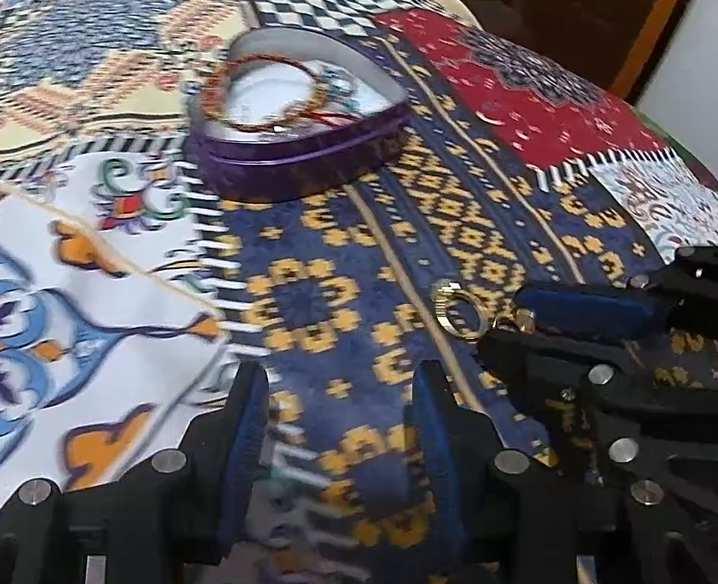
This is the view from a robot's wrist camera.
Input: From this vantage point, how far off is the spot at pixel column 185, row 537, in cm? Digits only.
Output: 6.6
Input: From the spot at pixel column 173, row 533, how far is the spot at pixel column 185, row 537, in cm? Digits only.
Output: 0.2
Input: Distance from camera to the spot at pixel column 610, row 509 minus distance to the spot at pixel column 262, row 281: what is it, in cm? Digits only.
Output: -10.3
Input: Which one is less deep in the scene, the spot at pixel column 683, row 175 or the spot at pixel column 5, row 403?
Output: spot at pixel column 5, row 403
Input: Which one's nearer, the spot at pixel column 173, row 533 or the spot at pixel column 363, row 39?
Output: spot at pixel column 173, row 533
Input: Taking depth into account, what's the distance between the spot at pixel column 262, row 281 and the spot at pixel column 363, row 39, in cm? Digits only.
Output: 19.9
